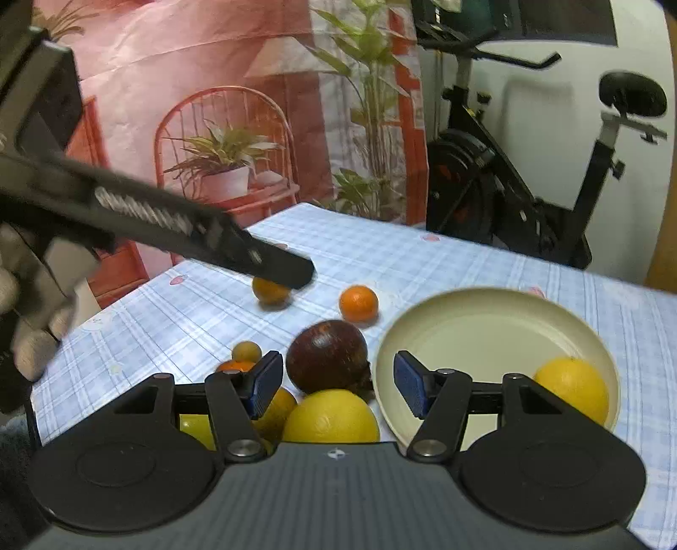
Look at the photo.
To stretch a string straight from the camera to one object, which needs the longer string, the yellow lemon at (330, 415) or the small orange at (358, 302)? Answer: the small orange
Which vertical rule-of-thirds line is the cream plate at (485, 333) nearer to: left or right? Answer: right
First claim: the yellow lemon is closer to the camera than the small orange at (358, 302). Second claim: the small orange at (358, 302) is closer to the camera than the yellow lemon. Which should be rejected, the second claim or the first claim? Answer: the second claim
Suppose the cream plate at (485, 333) gets nudged to the right in the picture; would it end up more centred? Answer: no
Suppose the wrist-camera picture is spun 180 degrees. Of the small orange at (358, 302) or the yellow lemon, which ends up closer to the image's bottom? Answer: the small orange
